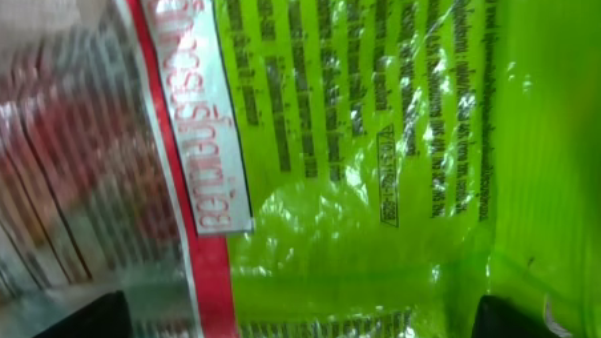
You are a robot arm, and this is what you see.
The distance from the camera to point x=180, y=213 is 9.4 cm.
The estimated depth of point x=49, y=221 from the camera is 9.7 cm.
Point x=291, y=169 sits 8.9 cm from the camera.
From the viewpoint of this photo, point x=529, y=293 is 9.6 cm away.
The z-distance from the camera to point x=8, y=85 is 9.0 cm.
Point x=583, y=208 is at a depth of 8.9 cm.
